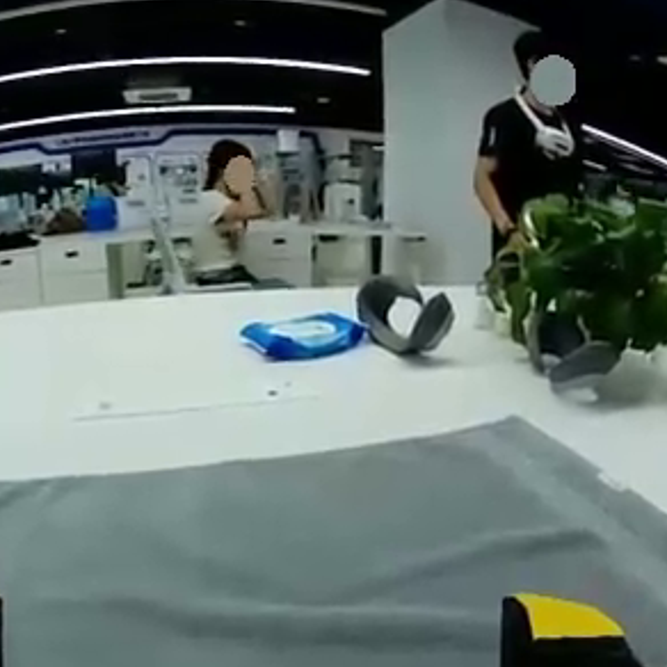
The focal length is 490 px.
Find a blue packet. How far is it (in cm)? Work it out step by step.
Position in the image: (320, 334)
Endpoints: (251, 345), (364, 329)
Span in pixels = √((364 - 251)² + (345 - 329)²) = 114 px
Actual span ≈ 18.5 cm
Depth = focal length × actual span / span in pixels = 490 × 18.5 / 114 = 79.5 cm
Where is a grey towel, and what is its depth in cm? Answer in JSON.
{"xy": [250, 647], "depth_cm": 25.1}
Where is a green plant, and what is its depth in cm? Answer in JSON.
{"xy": [604, 270], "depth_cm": 57.3}
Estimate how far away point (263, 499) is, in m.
0.392
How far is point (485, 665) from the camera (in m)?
0.225
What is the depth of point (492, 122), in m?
1.464
